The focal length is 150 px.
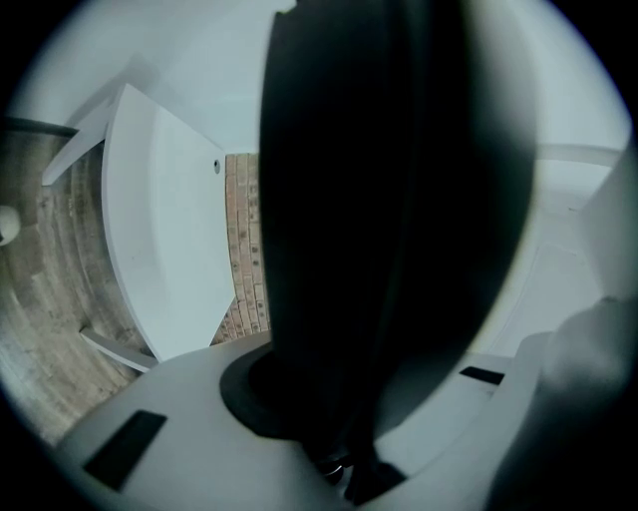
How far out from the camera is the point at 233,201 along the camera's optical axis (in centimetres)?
81.6

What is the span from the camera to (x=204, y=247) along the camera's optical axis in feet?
1.947

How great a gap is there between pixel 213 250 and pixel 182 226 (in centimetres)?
24.6

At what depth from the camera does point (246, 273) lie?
98.6cm

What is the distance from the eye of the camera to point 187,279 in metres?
0.478

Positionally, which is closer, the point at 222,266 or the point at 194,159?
the point at 194,159

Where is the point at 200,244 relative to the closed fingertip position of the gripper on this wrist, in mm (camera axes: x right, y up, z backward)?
(-536, 107, -453)

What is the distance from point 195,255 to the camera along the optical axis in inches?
20.85

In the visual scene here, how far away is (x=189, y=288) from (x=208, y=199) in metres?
0.414

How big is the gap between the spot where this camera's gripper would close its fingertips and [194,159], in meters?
0.743

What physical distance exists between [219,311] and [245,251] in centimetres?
41.1

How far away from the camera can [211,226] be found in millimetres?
645

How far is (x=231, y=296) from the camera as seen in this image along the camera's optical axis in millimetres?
874

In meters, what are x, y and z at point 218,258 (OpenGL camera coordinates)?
(-0.546, -0.015, -0.721)

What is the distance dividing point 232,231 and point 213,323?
1.822 feet

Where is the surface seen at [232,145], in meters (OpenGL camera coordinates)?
(-0.486, 0.614, -0.655)

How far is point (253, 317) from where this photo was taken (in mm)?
1121

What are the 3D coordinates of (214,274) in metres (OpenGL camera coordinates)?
(-0.543, -0.097, -0.680)

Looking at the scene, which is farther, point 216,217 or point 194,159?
point 216,217

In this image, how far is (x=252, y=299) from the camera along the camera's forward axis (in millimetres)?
1065

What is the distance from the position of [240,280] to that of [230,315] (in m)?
0.353
